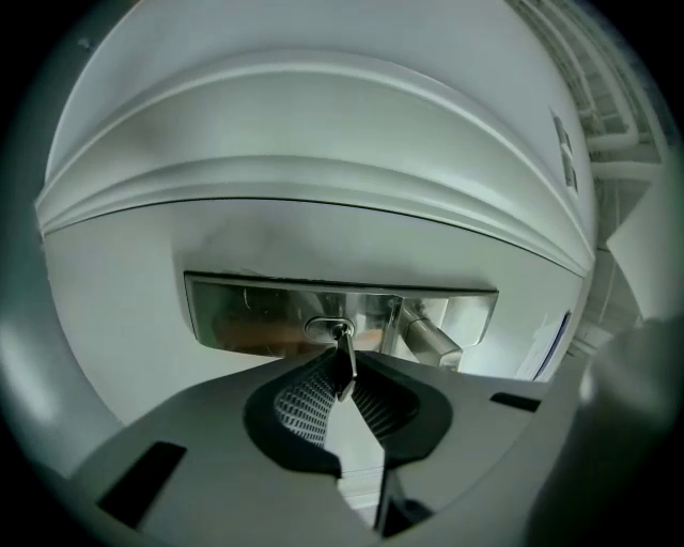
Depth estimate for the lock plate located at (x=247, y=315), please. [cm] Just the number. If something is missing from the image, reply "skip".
10.6

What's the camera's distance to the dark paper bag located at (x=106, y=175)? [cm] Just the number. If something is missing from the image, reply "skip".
skip

